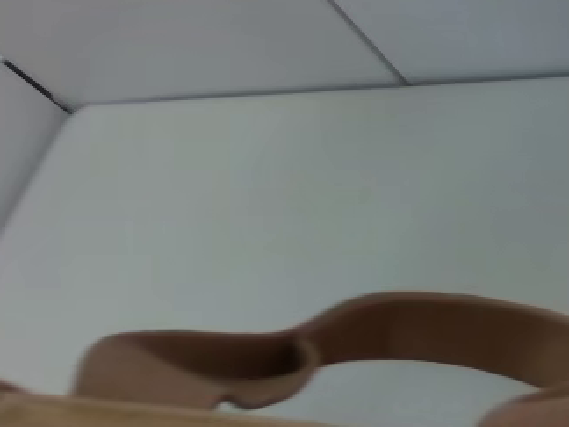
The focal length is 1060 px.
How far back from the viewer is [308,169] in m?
0.681

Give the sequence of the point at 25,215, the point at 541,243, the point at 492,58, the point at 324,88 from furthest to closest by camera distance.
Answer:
the point at 25,215 → the point at 324,88 → the point at 492,58 → the point at 541,243

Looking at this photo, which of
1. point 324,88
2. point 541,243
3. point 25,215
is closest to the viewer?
point 541,243

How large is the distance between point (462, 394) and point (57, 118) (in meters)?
0.569

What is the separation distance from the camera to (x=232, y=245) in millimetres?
691

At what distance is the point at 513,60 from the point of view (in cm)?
58.6

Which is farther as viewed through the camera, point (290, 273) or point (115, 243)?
point (115, 243)

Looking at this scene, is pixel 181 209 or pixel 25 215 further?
pixel 25 215

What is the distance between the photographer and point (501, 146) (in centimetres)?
57.7

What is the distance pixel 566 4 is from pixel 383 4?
111mm

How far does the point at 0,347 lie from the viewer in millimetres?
816

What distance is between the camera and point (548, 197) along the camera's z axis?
535mm

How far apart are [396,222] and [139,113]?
0.338 metres

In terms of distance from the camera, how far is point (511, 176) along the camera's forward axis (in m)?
0.560

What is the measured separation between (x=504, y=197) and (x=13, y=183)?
0.523 m

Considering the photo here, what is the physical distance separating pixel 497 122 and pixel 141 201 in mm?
308

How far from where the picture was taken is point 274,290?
63.8cm

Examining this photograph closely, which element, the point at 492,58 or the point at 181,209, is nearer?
the point at 492,58

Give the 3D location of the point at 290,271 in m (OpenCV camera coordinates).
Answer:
(0.004, 0.035, 0.637)

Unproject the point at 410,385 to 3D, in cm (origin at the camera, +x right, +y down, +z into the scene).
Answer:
(6.3, 8.6, 52.5)

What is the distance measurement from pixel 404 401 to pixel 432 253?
88 millimetres

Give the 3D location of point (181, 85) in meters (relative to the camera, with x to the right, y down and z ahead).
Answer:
(-0.078, -0.097, 0.820)

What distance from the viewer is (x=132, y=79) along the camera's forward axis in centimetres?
85.1
